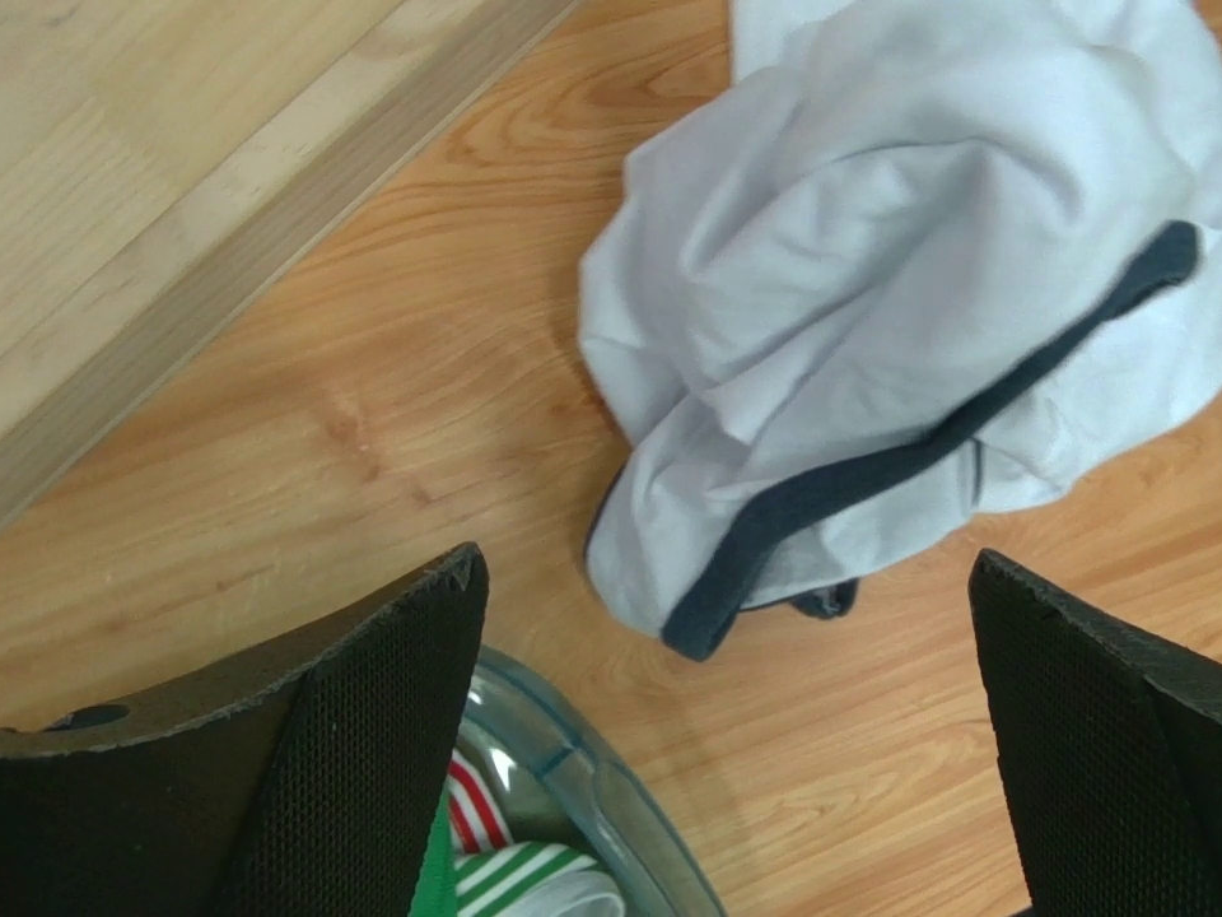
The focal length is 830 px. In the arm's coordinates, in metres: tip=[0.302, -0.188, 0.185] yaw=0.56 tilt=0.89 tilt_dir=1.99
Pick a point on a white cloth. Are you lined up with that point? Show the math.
White cloth: at (891, 212)
Spot straight below the gripper: (663, 522)
Gap right in the picture ≈ 0.047 m
Gap up in the picture ≈ 0.080 m
Picture right, in the arm's axes = (cos(yaw), sin(yaw)) = (cos(0.56), sin(0.56)) = (0.847, 0.531)
Picture up, in the arm's axes = (-sin(yaw), cos(yaw)) = (-0.531, 0.847)
Move = gap right * picture right + gap up * picture up = 0.047 * (0.847, 0.531) + 0.080 * (-0.531, 0.847) = (-0.003, 0.093) m
Target = tip + move = (0.302, -0.188) + (-0.003, 0.093) = (0.299, -0.095) m
Distance to move = sqrt((-0.003)^2 + 0.093^2) = 0.093 m
Lined up (within 0.02 m)? 0.093 >= 0.02, so no
